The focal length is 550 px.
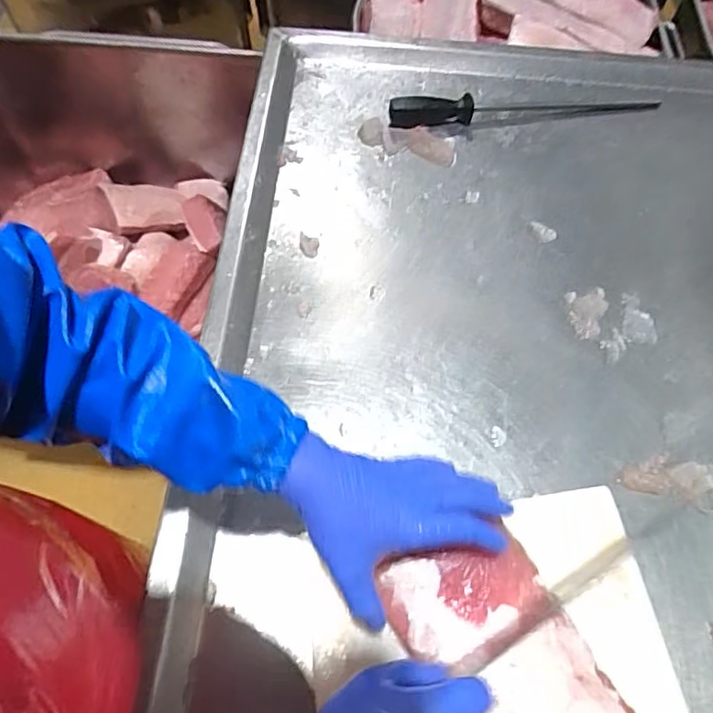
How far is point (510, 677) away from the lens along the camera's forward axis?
16.23 inches

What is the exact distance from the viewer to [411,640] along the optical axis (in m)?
0.433

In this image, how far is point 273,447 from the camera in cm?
36.2

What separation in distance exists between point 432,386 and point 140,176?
1123 millimetres

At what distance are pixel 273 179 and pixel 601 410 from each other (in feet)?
1.634

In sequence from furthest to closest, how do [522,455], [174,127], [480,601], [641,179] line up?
[174,127], [641,179], [522,455], [480,601]

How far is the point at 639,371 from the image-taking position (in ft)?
2.050

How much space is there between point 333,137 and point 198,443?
0.561 m

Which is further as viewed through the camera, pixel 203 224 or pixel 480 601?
pixel 203 224

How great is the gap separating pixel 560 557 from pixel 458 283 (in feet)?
1.074

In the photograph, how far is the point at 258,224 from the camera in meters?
0.675

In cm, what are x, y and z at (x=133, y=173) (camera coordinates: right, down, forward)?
(-56.2, -46.0, 138.9)

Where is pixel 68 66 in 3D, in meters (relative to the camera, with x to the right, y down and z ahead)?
(-0.589, -0.593, 1.127)

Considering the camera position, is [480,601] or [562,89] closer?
[480,601]

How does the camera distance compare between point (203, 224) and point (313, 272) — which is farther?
point (203, 224)

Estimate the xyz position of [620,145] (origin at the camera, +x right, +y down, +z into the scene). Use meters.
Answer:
(0.373, -0.298, 0.779)

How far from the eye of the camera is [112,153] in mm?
1342

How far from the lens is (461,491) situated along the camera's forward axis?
0.423m

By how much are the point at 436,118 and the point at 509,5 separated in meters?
0.500

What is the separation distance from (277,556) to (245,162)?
19.47 inches

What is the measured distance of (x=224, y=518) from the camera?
1.739 ft

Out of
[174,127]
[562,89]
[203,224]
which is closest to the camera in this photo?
[562,89]

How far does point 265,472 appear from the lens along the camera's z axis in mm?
362
